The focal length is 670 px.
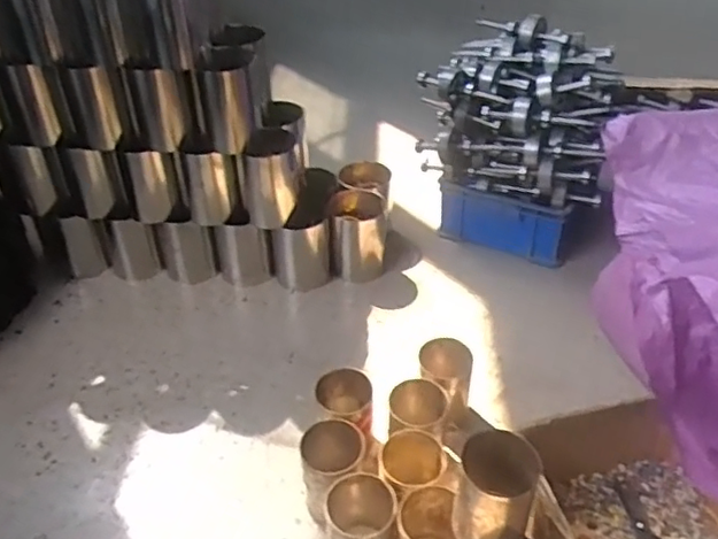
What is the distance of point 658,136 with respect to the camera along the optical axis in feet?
3.29

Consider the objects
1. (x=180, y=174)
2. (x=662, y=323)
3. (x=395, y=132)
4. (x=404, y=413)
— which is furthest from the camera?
(x=395, y=132)

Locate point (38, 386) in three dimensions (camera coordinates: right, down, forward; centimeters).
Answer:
(-55.2, 20.1, 117.1)

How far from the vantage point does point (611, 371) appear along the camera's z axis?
122.0 centimetres

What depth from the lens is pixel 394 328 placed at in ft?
4.28

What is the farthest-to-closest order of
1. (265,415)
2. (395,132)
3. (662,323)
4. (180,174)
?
(395,132), (180,174), (265,415), (662,323)

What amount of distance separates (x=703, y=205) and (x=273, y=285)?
805 millimetres

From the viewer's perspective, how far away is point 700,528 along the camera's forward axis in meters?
0.96

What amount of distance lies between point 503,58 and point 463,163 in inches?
8.91

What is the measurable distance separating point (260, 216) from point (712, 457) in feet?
2.75

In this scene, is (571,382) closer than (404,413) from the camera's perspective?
No

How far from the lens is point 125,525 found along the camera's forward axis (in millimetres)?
983

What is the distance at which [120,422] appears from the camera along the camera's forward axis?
1127mm

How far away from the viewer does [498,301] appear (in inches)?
53.48

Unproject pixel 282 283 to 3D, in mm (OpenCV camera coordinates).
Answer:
(-157, 27, 1378)

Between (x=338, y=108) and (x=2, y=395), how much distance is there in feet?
3.87

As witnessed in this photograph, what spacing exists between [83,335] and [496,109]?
3.008ft

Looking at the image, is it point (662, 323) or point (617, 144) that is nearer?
point (662, 323)

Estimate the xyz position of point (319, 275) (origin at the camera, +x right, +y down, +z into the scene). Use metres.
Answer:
(-0.080, 0.011, 1.371)

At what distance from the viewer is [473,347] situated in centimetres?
127.2

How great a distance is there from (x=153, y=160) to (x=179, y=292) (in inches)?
10.76

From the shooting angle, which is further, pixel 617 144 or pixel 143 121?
pixel 143 121

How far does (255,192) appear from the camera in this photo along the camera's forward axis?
126.5 cm
